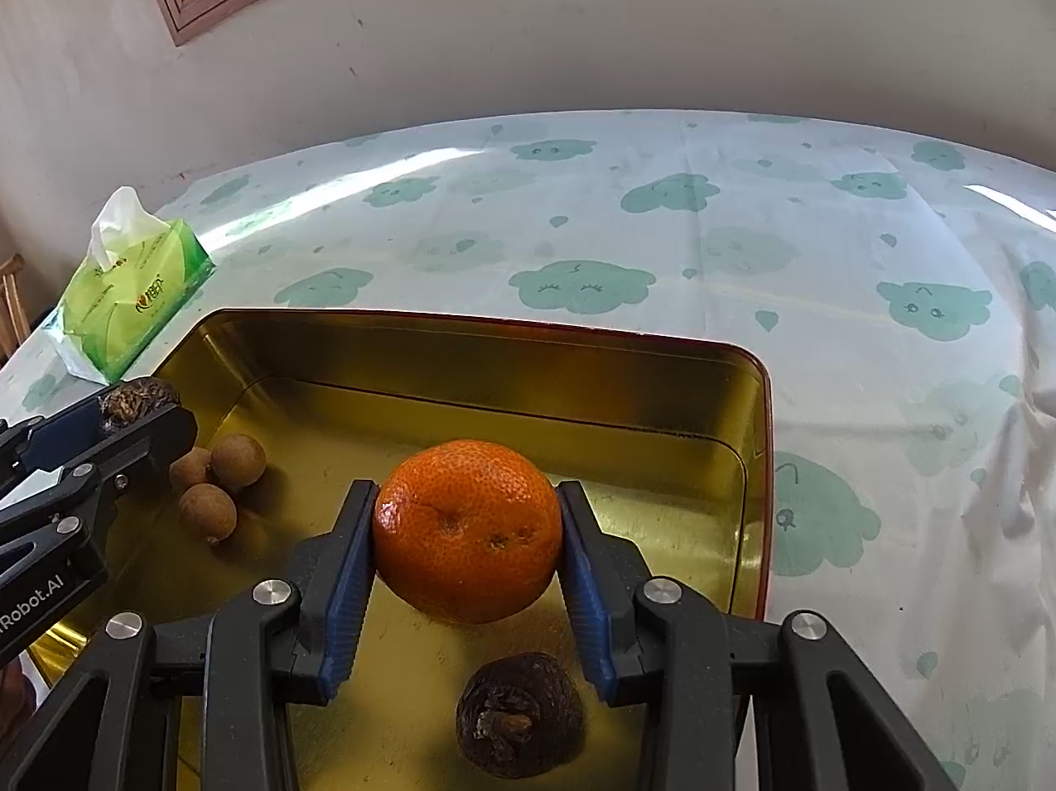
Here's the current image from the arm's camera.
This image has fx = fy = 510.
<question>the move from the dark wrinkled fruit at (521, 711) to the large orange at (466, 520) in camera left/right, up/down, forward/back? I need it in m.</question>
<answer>left by 0.013, up by 0.054 and back by 0.007</answer>
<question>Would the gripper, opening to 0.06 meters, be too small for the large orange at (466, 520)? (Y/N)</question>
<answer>N</answer>
